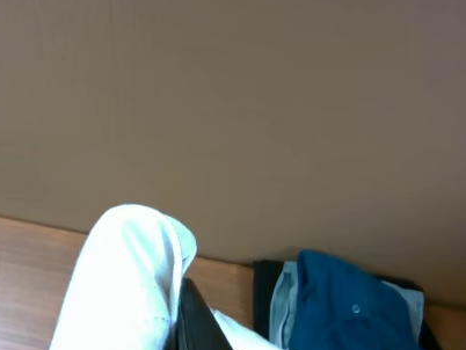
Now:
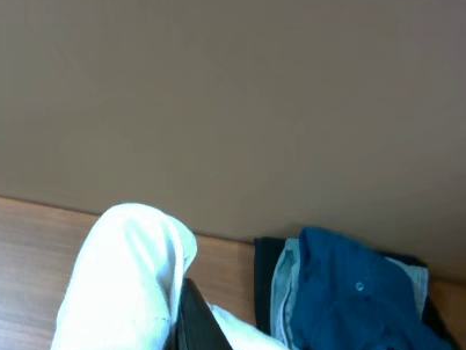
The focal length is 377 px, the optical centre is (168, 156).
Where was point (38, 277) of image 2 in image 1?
[41, 298]
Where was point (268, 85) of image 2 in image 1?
[266, 114]
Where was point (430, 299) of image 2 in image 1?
[426, 323]
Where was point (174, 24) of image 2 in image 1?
[178, 58]
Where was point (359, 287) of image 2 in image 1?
[356, 310]
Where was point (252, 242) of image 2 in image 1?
[251, 265]
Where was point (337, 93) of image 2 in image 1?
[331, 123]
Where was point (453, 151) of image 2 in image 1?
[442, 178]
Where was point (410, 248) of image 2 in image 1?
[406, 272]
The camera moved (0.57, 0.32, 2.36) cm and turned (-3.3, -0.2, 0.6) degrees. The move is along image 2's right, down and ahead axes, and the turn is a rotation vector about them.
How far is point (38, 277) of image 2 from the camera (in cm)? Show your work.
Match in image 1: (41, 298)
Lens distortion: small
Without the rotation = (41, 298) rotated by (3.3, 0.2, -0.6) degrees = (46, 275)
Parallax in x = 46 - 38 = 8 px, too small to triangulate
Estimated depth ≈ 66.5 cm
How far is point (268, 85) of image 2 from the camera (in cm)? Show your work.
Match in image 1: (266, 114)
Lens distortion: small
Without the rotation = (266, 114) rotated by (3.3, 0.2, -0.6) degrees = (268, 91)
Parallax in y = 91 - 85 = 6 px, too small to triangulate
Estimated depth ≈ 43.1 cm
